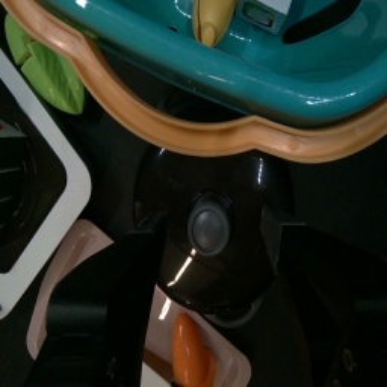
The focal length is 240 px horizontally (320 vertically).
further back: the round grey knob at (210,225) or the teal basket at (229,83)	the round grey knob
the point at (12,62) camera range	7.4 inches
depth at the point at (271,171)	5.5 inches
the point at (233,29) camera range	7.5 inches
